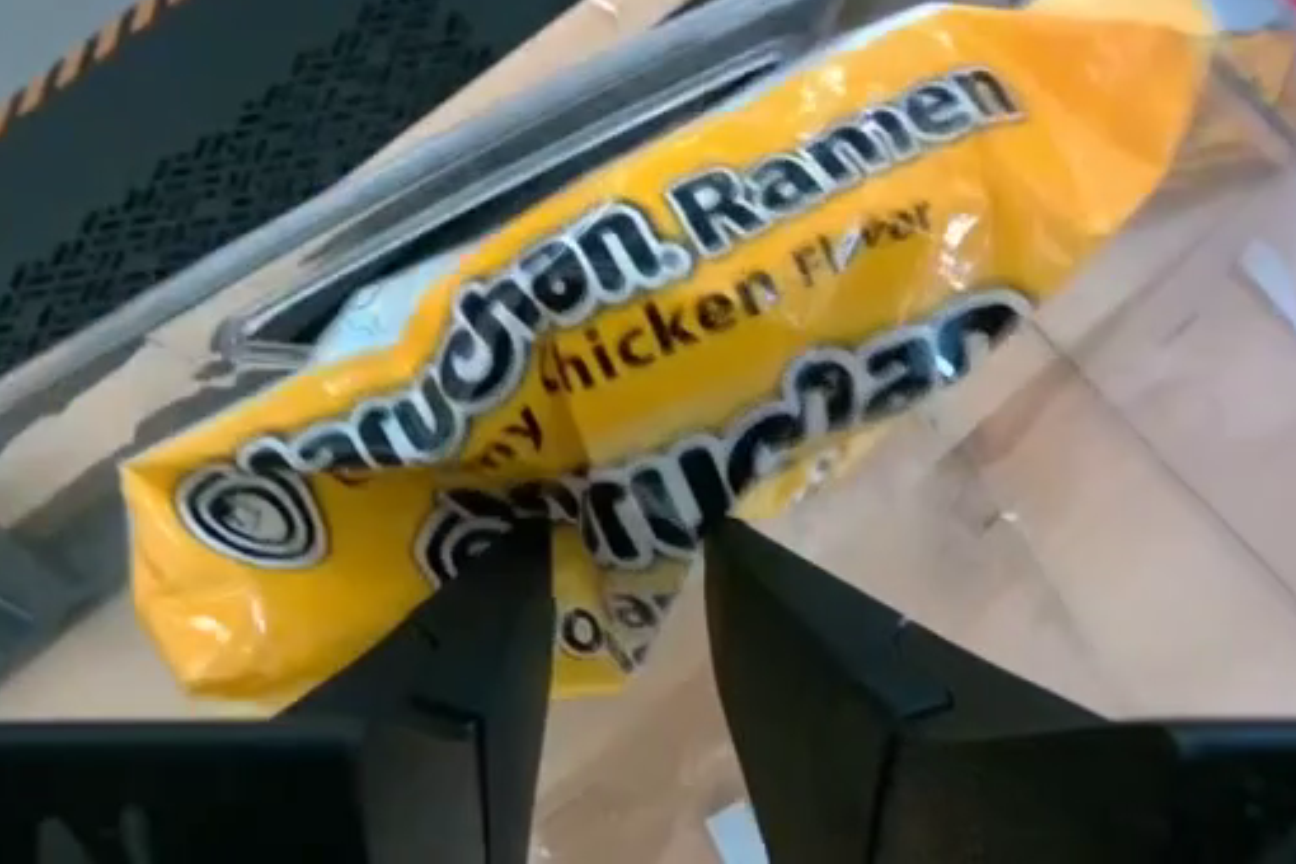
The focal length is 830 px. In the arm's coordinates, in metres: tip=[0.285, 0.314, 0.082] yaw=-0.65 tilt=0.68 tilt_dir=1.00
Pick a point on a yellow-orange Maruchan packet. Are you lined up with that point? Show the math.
Yellow-orange Maruchan packet: pixel (781, 270)
Spot straight below the gripper: (624, 559)
Offset right in the image ≈ 0.016 m
Offset up in the image ≈ 0.024 m
Image right, in the arm's axes = (cos(yaw), sin(yaw)) = (cos(-0.65), sin(-0.65)) = (0.796, -0.605)
Image up, in the arm's axes = (-sin(yaw), cos(yaw)) = (0.605, 0.796)
Move = offset right * image right + offset up * image up = 0.016 * (0.796, -0.605) + 0.024 * (0.605, 0.796) = (0.027, 0.009) m
Goal = tip + move = (0.285, 0.314) + (0.027, 0.009) = (0.312, 0.323) m
Distance to move = sqrt(0.027^2 + 0.009^2) = 0.028 m
Lined up (within 0.02 m)? 0.028 >= 0.02, so no
